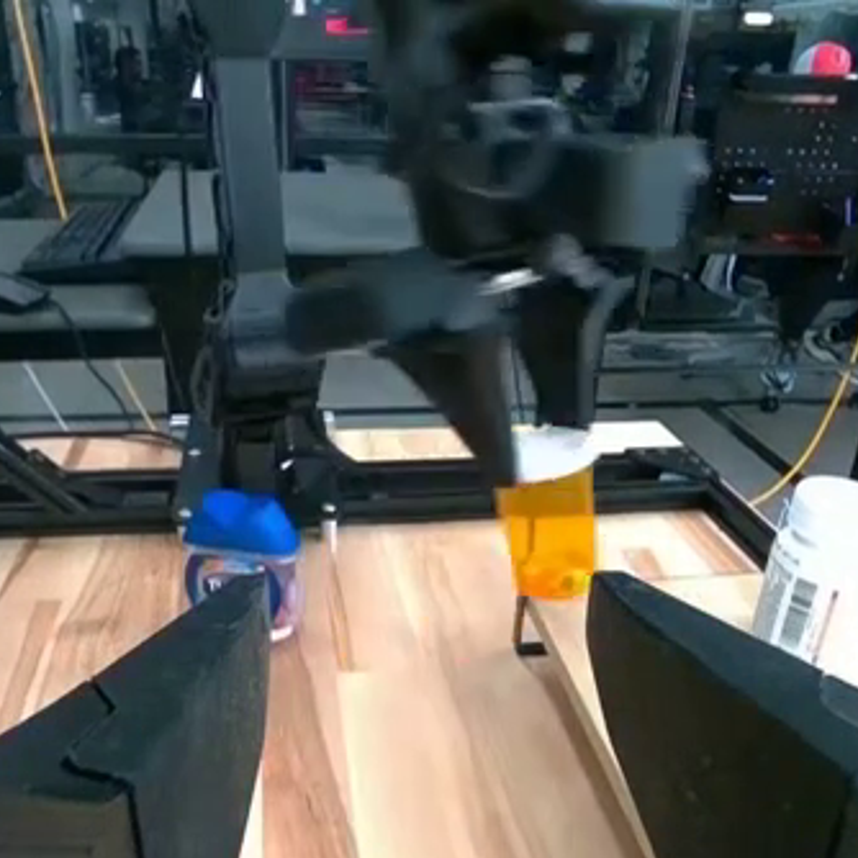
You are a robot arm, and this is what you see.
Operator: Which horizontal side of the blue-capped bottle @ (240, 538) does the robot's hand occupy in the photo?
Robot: right
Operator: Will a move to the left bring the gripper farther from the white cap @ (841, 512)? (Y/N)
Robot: Y
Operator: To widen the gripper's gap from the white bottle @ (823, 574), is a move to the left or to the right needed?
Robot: left
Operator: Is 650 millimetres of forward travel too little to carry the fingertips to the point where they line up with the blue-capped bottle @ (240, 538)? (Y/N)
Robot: N
